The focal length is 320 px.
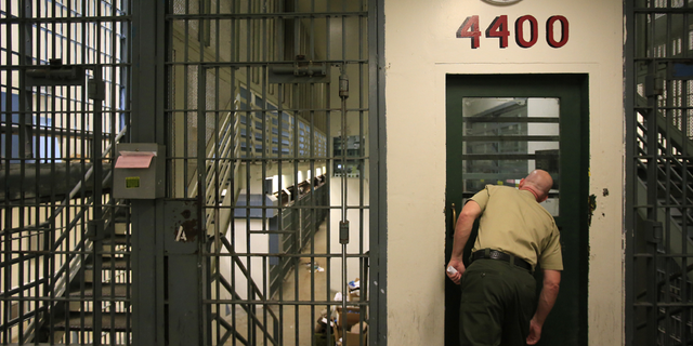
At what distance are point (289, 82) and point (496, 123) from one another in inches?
61.0

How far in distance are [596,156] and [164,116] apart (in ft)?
10.1

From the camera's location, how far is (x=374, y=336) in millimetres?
2270

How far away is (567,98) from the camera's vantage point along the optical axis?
7.73 feet

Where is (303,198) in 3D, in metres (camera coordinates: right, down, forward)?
(-0.91, 0.54, 6.87)

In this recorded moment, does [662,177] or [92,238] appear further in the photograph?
[662,177]

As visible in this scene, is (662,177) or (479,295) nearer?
(479,295)

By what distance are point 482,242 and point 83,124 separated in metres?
2.88

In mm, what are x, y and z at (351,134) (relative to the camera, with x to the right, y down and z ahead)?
(41, -325, 2736)

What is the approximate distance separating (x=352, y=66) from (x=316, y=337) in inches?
128

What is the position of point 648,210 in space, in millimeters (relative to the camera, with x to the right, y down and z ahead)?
(2171, 269, 2328)

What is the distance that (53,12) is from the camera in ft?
7.38

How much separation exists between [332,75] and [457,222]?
4.73 ft

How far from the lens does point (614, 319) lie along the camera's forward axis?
7.46 feet

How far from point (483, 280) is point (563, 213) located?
90 centimetres

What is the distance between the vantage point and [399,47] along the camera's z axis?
2256 millimetres

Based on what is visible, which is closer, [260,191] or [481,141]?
[481,141]

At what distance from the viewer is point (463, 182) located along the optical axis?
2414 millimetres

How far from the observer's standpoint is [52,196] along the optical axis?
90.1 inches

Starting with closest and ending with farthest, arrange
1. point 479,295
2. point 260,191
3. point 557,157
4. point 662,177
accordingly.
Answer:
point 479,295 < point 557,157 < point 662,177 < point 260,191

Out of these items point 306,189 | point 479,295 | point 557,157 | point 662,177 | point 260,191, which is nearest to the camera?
point 479,295

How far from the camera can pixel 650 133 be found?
222 cm

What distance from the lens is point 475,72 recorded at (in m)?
2.26
